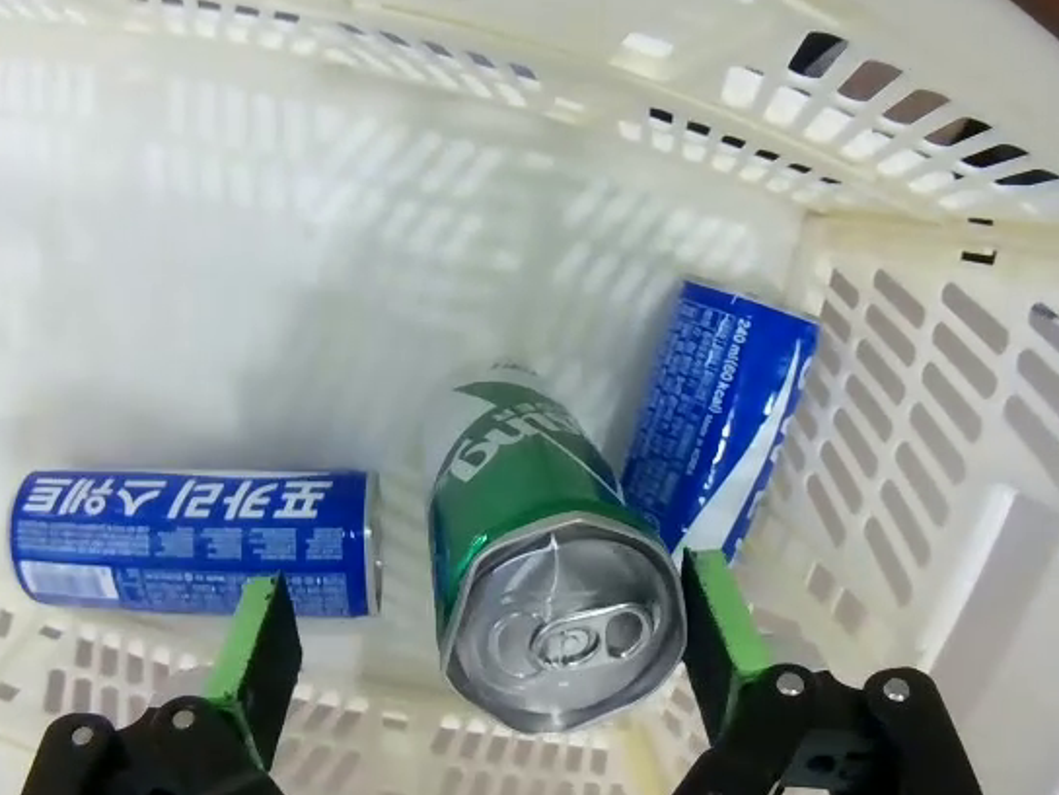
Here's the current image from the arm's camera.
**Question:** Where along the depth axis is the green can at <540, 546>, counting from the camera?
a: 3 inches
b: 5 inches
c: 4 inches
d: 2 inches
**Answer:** b

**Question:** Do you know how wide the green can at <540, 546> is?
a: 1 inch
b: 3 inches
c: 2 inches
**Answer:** c

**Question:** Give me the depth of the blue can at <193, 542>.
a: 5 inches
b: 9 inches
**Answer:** b

